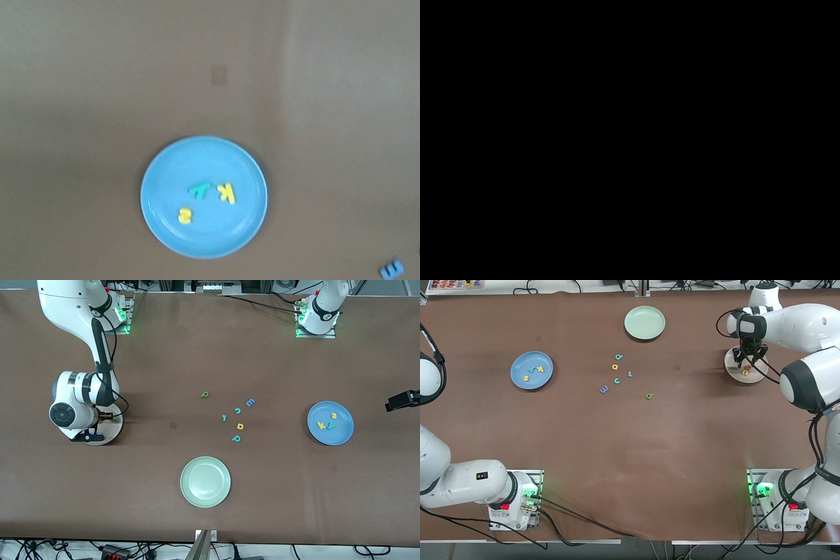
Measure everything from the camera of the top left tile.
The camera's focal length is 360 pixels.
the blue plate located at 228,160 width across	20.0cm
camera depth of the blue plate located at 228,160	57.4cm
